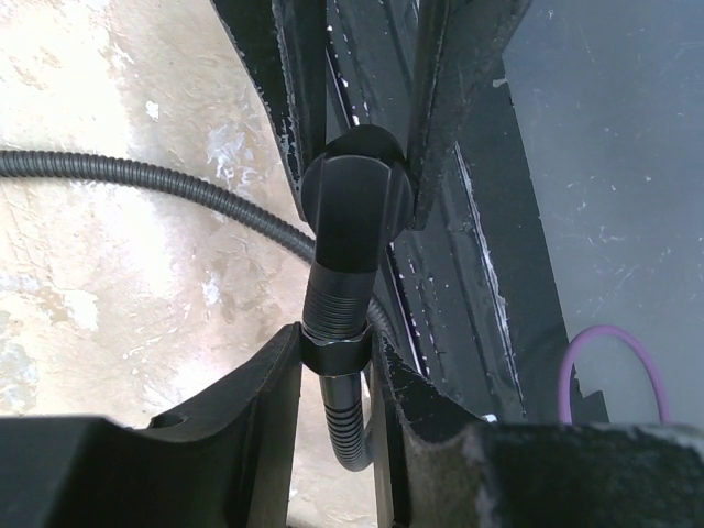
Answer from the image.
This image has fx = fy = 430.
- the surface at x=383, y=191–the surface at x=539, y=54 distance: 274 mm
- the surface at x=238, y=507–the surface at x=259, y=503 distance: 16 mm
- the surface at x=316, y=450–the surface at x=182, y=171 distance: 189 mm
